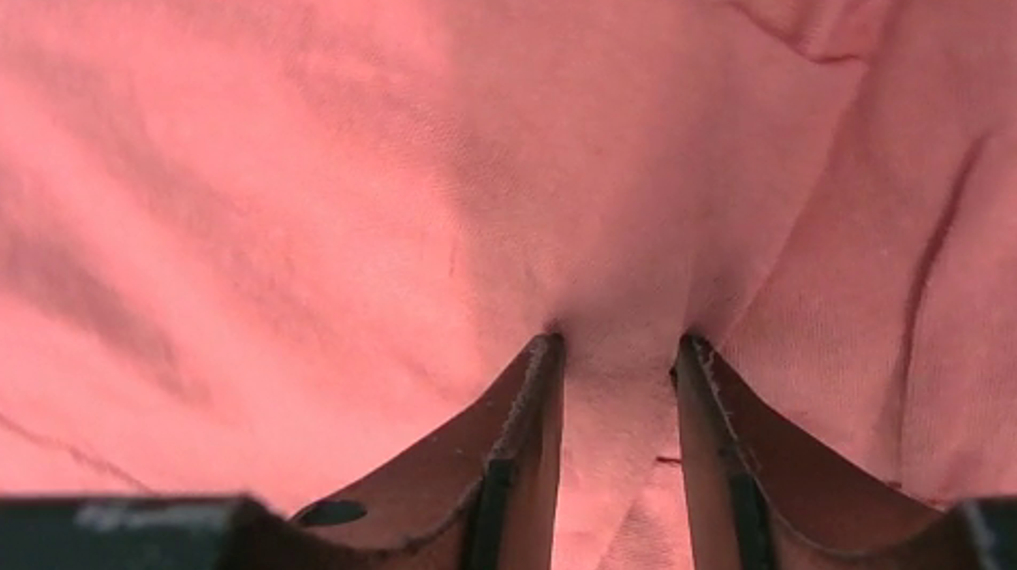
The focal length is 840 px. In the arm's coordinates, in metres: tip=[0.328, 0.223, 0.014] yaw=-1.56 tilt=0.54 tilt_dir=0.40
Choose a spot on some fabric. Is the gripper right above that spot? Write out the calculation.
Fabric: pixel (374, 54)
Spot straight below the gripper: (618, 358)
Gap right in the image ≈ -0.038 m
Gap up in the image ≈ 0.053 m
Image right, in the arm's axes = (cos(yaw), sin(yaw)) = (cos(-1.56), sin(-1.56)) = (0.011, -1.000)
Image up, in the arm's axes = (-sin(yaw), cos(yaw)) = (1.000, 0.011)
Move = gap right × image right + gap up × image up = -0.038 × (0.011, -1.000) + 0.053 × (1.000, 0.011) = (0.053, 0.039) m
New position = tip + move = (0.328, 0.223) + (0.053, 0.039) = (0.381, 0.262) m
Distance to move = √(0.053² + 0.039²) = 0.066 m
Lined up (within 0.02 m)? 0.066 ≥ 0.02, so no
